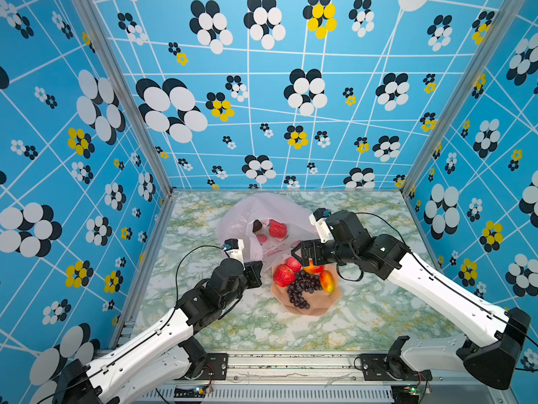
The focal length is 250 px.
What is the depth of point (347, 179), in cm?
122.8
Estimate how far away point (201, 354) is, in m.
0.665
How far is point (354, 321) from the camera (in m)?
0.839
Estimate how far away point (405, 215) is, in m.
1.124
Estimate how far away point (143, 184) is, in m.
1.058
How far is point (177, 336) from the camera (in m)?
0.502
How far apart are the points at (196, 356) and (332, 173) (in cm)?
93.0
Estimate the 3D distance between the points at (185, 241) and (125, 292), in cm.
28.0
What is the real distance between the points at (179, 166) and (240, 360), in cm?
85.2
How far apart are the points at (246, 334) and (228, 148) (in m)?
0.745
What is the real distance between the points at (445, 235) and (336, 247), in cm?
66.7
